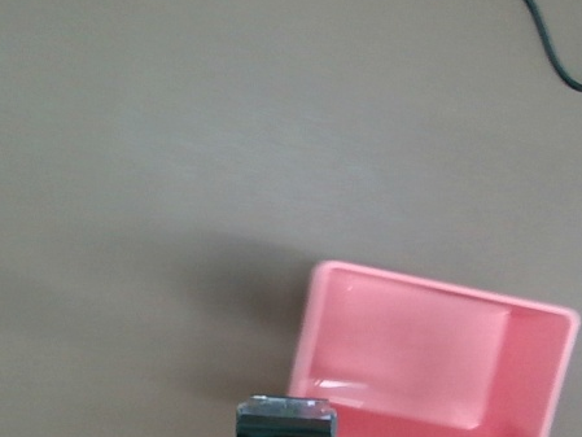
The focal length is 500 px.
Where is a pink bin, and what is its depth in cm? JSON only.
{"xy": [438, 374], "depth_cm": 33.8}
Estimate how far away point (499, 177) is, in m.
0.324
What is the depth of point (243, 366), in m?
0.335
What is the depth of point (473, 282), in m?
0.332
